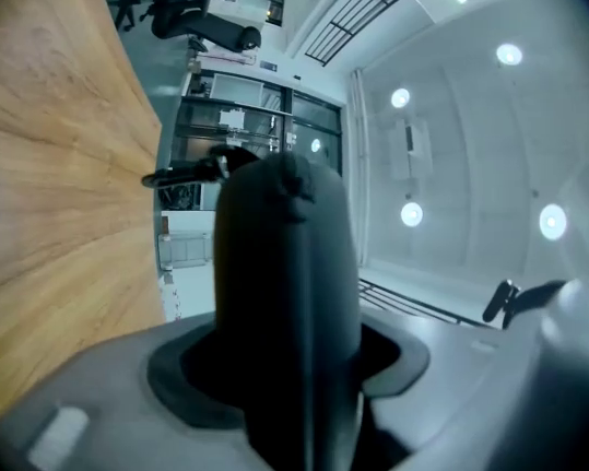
nearest pick (point (x=427, y=228), point (x=361, y=137)) - Point (x=427, y=228).
point (x=432, y=167) ↔ point (x=160, y=210) distance - 5.18 m.
distant one of point (x=160, y=210), point (x=314, y=87) - Point (x=314, y=87).
camera proximity point (x=285, y=246) vs point (x=432, y=167) - Point (x=285, y=246).
point (x=413, y=302) range from camera - 1.98 m.
